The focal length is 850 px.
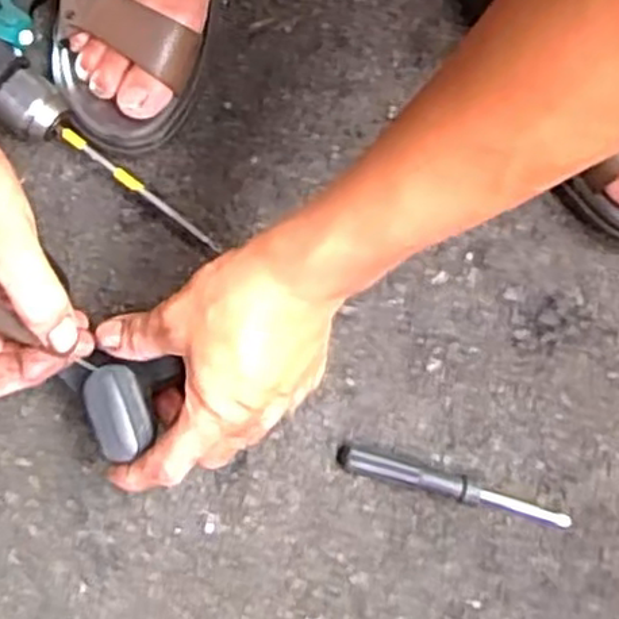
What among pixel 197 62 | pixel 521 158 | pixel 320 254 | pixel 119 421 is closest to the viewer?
pixel 521 158

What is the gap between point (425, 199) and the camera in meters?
0.34

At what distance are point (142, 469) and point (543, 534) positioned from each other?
242 millimetres

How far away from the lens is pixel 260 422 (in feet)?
1.41

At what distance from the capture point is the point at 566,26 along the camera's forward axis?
0.27 m

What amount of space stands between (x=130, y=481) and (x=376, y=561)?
16.1cm

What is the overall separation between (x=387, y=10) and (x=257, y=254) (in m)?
0.27

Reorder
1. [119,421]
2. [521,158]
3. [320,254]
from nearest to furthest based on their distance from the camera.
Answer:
1. [521,158]
2. [320,254]
3. [119,421]

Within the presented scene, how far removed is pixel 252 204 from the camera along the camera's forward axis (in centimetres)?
54.4

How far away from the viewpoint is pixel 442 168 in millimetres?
322

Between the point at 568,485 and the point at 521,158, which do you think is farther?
the point at 568,485

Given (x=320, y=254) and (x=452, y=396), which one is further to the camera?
(x=452, y=396)

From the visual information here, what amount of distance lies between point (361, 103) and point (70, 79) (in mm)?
193

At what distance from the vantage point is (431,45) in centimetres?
57.3

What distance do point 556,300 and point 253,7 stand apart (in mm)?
273

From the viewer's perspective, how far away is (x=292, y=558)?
0.52 metres

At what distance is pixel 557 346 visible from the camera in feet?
1.82

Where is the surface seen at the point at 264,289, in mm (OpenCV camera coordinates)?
(-21, -10, 382)

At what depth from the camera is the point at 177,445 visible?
426 millimetres

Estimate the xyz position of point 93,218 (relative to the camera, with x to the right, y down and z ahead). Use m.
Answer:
(-0.139, -0.058, 0.532)

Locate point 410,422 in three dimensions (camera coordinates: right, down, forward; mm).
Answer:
(57, 64, 540)

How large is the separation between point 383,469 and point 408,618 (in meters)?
0.08
